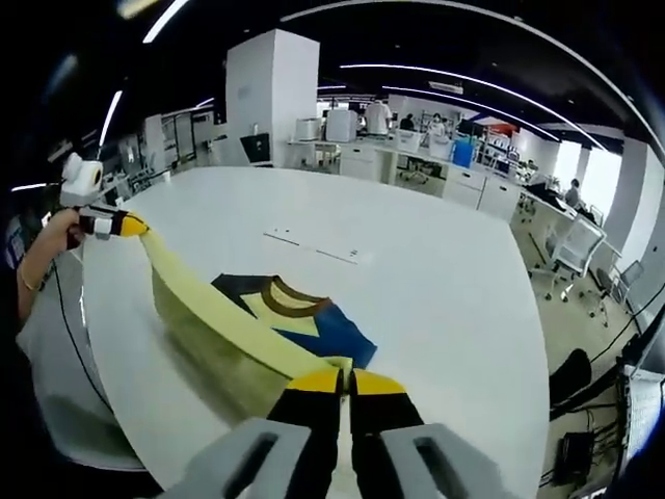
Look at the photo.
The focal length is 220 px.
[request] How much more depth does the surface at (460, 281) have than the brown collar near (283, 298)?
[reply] 0.07 metres.
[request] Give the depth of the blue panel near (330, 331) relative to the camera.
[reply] 0.33 metres.
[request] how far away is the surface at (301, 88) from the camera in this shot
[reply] 2.16 metres.
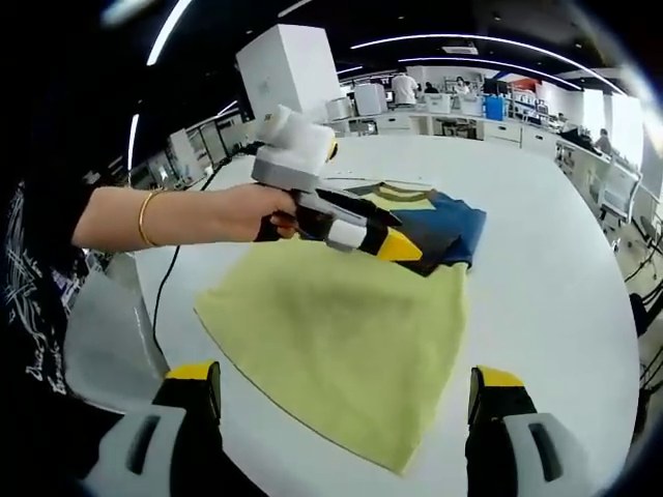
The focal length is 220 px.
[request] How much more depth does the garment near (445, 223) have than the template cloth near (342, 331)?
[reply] 0.09 metres.
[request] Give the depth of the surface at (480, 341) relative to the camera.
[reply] 0.17 metres.
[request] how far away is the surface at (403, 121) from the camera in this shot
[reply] 1.82 metres.
